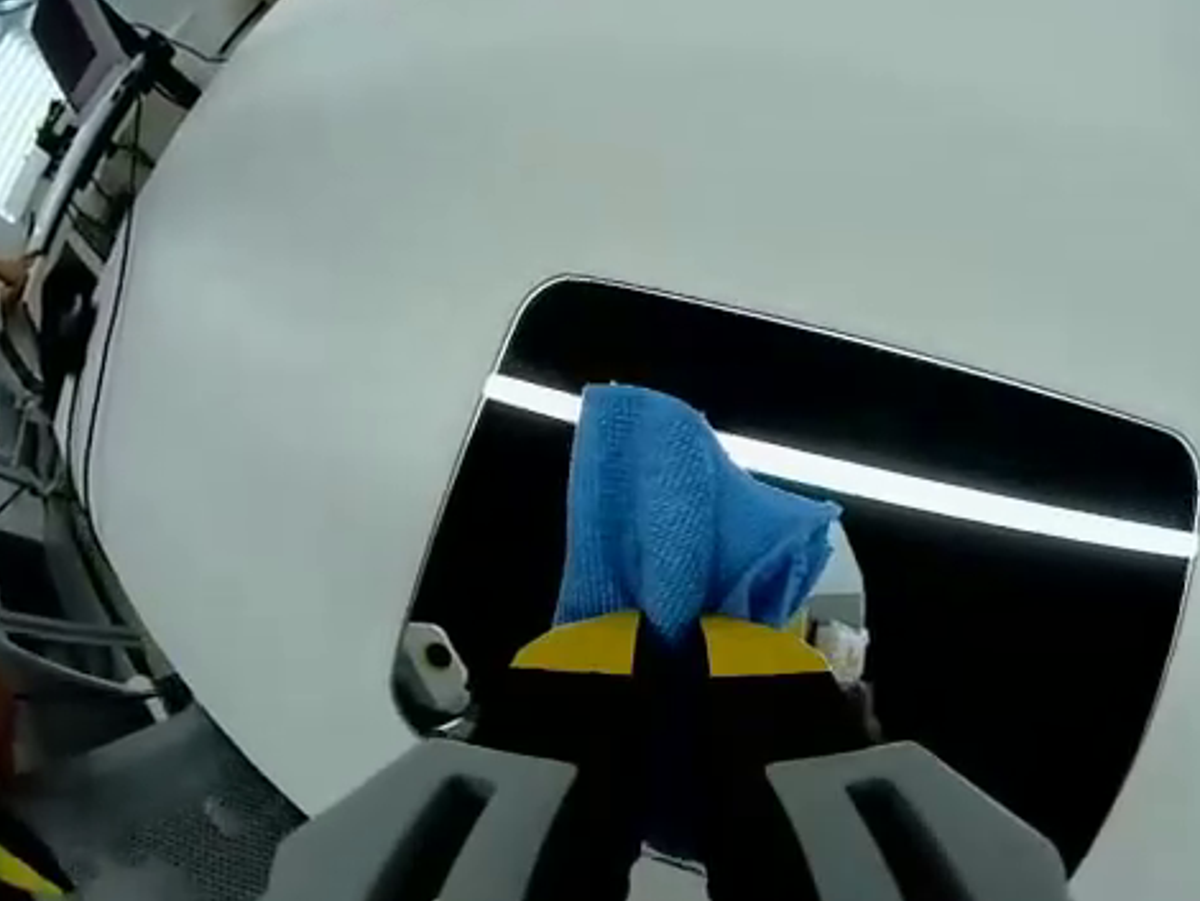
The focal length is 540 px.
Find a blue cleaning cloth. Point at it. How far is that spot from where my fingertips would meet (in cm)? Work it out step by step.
Where the fingertips would meet: pixel (683, 594), depth ~ 12.8 cm
Blue cleaning cloth: pixel (675, 534), depth ~ 10.9 cm
Ahead = object depth - fingertip depth = 10.9 - 12.8 = -1.9 cm
Right of the fingertips ~ -0.4 cm
Down from the fingertips ~ -2.2 cm
Total distance = sqrt(ahead**2 + right**2 + down**2) = sqrt((-1.9)**2 + (-0.4)**2 + (-2.2)**2) = 2.9 cm
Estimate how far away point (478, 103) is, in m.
0.225
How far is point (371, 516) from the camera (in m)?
0.167
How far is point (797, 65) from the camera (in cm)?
18.8
